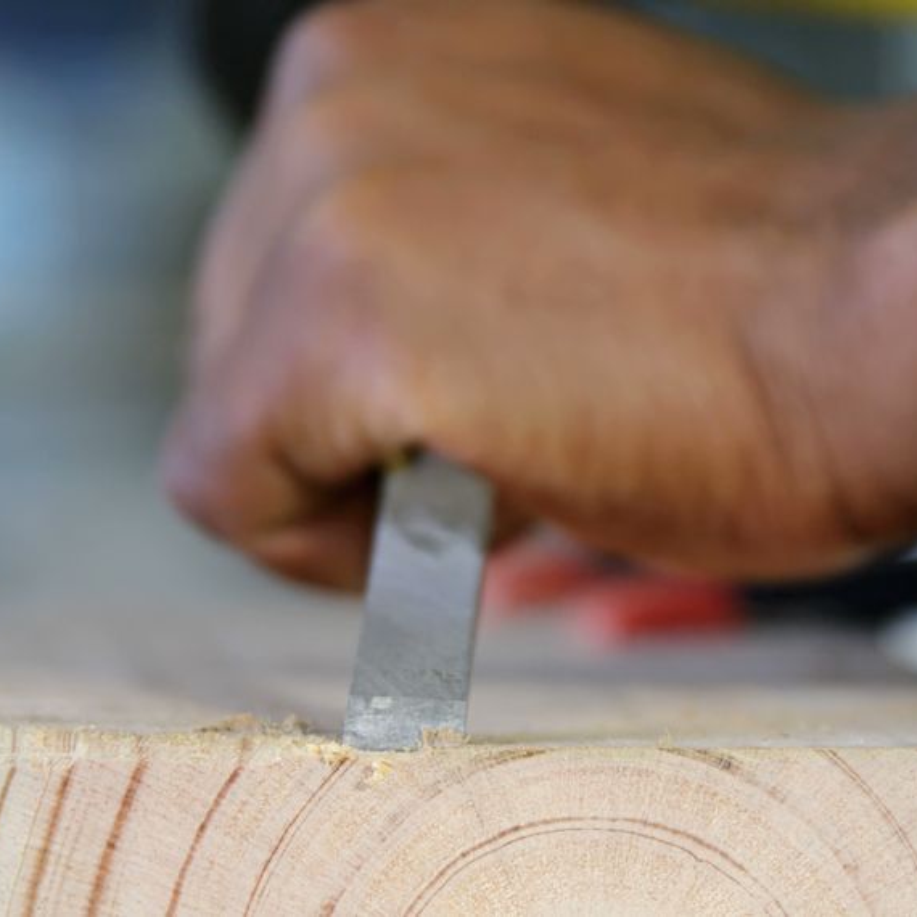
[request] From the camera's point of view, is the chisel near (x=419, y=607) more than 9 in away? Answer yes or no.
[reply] yes
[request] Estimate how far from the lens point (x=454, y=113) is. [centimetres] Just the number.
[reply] 58
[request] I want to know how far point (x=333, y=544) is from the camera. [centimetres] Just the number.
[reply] 58
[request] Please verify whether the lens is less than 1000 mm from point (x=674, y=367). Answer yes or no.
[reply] yes
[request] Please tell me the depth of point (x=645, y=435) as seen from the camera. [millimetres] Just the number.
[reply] 529
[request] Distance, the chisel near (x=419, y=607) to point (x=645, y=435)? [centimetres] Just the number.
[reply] 8
